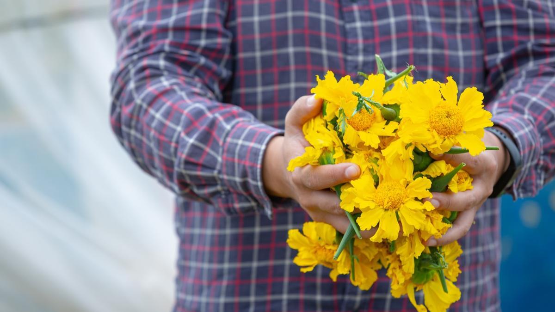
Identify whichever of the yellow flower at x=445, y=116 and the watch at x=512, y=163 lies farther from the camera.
I'd go with the watch.

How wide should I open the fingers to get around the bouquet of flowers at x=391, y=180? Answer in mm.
Something like 198 millimetres.

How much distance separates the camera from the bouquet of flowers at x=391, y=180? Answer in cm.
Maybe 78.5 centimetres.

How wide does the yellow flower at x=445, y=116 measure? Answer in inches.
That'd be about 3.2 inches.

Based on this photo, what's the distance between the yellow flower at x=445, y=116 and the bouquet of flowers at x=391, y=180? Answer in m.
Around 0.072 metres.

